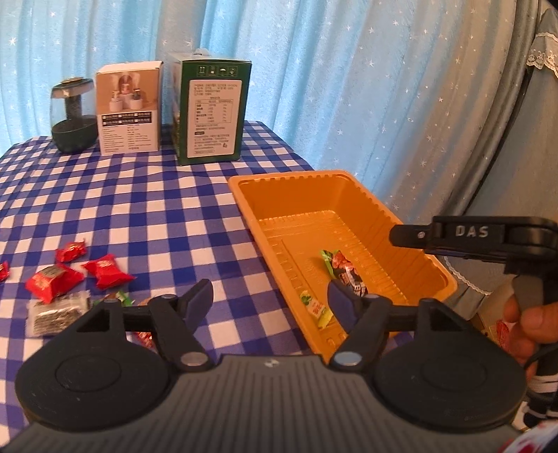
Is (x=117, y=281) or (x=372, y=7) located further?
(x=372, y=7)

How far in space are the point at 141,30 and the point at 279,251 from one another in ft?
2.588

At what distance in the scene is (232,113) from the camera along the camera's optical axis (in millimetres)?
448

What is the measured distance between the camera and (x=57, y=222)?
0.292m

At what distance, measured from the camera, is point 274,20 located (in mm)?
550

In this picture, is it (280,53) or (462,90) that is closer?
(280,53)

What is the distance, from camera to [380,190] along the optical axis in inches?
43.26

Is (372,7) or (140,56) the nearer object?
(372,7)

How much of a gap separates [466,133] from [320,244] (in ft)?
3.029

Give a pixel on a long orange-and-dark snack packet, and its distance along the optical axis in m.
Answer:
(343,270), 0.316 m

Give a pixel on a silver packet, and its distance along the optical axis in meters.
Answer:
(55,312), 0.185 meters

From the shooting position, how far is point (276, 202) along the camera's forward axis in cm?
39.4

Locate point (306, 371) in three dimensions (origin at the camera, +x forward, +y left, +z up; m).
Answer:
(0.057, -0.007, -0.035)

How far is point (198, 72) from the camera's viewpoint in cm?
36.7

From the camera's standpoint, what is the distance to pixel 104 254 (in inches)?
11.16

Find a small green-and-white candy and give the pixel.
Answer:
(315,309)

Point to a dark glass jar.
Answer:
[73, 113]

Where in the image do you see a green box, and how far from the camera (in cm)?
(210, 106), 41.9 cm

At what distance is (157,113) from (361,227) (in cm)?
44.0

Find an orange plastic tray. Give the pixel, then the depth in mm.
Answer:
(299, 194), 408 mm

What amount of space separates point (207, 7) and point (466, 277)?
145.1 cm

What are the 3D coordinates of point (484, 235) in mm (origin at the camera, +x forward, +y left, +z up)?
(114, -116, -6)

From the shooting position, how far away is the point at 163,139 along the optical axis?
55.2 centimetres
